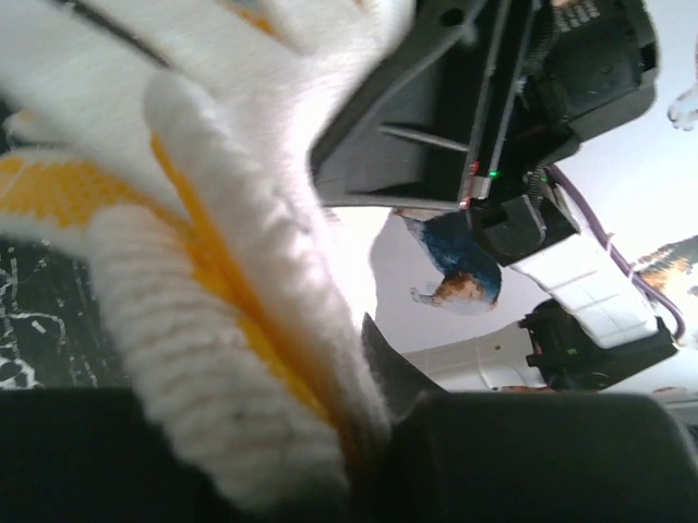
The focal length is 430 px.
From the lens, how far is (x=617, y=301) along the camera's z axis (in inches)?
14.28

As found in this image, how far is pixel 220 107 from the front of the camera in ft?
0.295

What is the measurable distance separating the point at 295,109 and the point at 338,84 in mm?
20

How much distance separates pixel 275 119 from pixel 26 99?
0.162ft

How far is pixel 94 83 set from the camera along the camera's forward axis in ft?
0.267

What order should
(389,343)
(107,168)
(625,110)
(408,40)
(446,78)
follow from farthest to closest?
(389,343), (625,110), (446,78), (408,40), (107,168)

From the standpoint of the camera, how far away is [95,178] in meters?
0.083

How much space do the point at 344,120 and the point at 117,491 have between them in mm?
103

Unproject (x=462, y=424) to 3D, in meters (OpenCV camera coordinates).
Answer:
(0.009, 0.012, 0.032)

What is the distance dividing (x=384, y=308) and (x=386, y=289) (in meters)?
0.043

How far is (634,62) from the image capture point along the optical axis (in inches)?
8.21

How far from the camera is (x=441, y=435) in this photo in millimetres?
32

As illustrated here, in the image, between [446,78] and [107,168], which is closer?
[107,168]

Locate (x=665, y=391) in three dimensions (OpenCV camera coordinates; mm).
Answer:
(582, 226, 756)

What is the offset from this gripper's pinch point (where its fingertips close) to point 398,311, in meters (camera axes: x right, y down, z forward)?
(0.119, 0.075, 0.726)

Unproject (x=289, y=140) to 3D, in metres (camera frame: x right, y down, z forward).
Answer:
(-0.012, -0.030, 0.101)

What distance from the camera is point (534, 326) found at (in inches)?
18.57

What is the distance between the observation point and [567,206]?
0.302 m

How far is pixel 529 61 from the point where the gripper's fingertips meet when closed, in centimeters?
16.4

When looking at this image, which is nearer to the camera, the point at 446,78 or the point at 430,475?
the point at 430,475

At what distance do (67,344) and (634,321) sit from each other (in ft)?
1.549

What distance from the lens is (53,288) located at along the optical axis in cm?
31.9

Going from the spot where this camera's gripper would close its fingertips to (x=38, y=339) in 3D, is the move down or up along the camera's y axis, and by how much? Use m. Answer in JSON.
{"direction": "down", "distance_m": 0.034}

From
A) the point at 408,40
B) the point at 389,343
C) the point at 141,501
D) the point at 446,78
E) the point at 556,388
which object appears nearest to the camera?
the point at 141,501

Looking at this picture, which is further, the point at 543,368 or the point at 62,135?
the point at 543,368

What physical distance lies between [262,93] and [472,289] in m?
0.770

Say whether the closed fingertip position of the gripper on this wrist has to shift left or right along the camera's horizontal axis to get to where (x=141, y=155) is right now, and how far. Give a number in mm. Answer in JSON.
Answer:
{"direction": "left", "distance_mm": 36}
